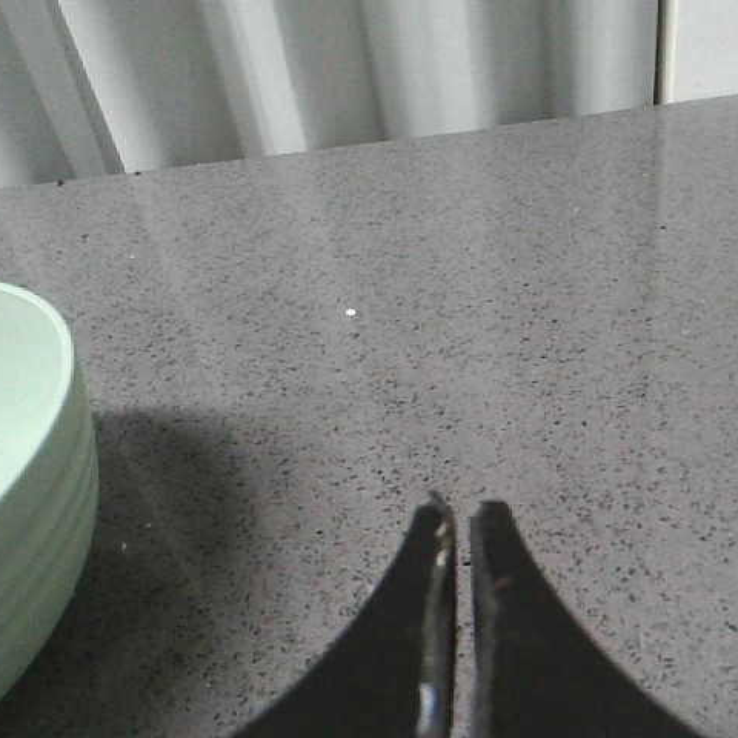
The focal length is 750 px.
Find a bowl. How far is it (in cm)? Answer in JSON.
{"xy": [8, 509], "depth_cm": 19.1}
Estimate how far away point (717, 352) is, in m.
0.35
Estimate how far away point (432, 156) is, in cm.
59.0
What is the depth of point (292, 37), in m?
0.58
